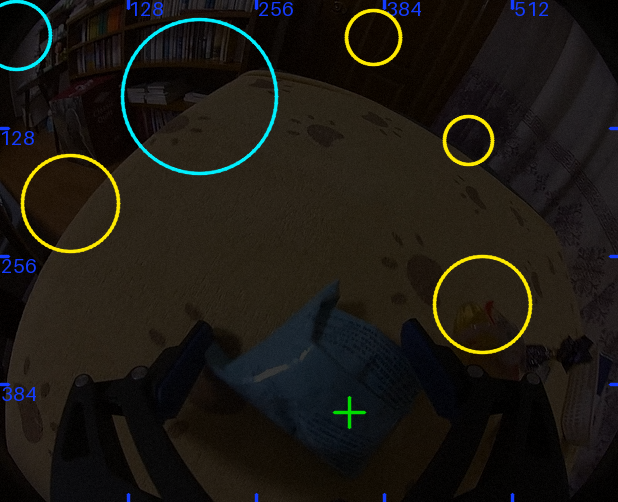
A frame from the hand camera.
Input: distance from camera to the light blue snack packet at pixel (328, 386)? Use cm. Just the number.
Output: 9
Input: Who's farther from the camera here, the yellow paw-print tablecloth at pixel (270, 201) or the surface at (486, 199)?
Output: surface at (486, 199)
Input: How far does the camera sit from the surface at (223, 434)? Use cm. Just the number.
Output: 9
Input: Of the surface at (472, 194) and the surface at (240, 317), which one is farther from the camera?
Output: surface at (472, 194)
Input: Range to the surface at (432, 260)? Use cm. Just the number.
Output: 18
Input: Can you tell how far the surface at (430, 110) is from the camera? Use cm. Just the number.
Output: 88
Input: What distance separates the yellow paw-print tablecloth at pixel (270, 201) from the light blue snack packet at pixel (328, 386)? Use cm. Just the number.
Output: 13
